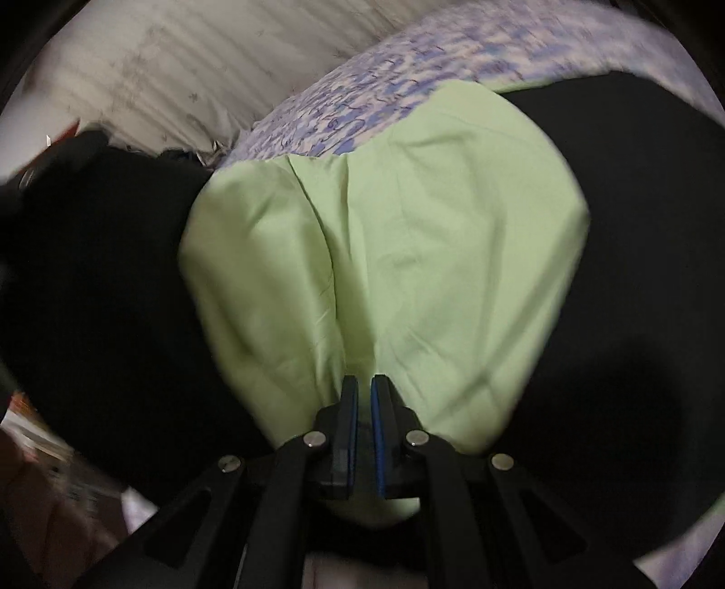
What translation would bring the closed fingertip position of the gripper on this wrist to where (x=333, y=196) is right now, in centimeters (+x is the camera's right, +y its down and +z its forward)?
(-2.1, -11.1, 4.0)

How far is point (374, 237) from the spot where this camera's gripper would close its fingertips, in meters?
0.078

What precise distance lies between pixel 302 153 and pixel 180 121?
1.207 m

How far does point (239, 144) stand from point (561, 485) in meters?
1.379

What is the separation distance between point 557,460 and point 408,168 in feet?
0.548

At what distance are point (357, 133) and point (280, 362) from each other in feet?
1.060

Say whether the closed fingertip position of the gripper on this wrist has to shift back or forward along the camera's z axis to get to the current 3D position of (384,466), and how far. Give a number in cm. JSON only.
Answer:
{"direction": "back", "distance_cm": 6.0}

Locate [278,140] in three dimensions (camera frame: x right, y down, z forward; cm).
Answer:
(-20.0, -40.2, 54.2)

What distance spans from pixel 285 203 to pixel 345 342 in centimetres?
8.6

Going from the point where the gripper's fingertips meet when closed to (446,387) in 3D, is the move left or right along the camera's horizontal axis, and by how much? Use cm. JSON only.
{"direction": "right", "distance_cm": 2.9}

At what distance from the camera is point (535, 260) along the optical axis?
0.284 feet

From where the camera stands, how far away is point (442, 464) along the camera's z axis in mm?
64

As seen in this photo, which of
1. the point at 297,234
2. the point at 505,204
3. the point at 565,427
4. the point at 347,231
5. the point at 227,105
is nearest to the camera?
the point at 565,427

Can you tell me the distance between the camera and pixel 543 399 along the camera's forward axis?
0.259ft

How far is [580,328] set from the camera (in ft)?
0.253

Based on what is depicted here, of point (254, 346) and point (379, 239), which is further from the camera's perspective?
point (379, 239)

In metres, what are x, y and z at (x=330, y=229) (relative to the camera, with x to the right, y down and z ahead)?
(-0.020, -0.049, 0.160)

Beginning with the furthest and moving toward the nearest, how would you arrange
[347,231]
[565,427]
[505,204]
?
[347,231] > [505,204] > [565,427]

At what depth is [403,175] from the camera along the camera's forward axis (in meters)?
0.152

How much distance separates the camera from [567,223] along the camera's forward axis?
8.2 centimetres

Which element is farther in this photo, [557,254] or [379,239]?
[379,239]

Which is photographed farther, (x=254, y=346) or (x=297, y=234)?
(x=297, y=234)

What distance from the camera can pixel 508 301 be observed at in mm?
89

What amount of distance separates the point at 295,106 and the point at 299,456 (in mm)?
975

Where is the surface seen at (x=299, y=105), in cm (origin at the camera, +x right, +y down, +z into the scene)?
(-19.3, -62.1, 65.3)

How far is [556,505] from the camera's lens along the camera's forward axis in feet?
0.140

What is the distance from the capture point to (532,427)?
0.079 m
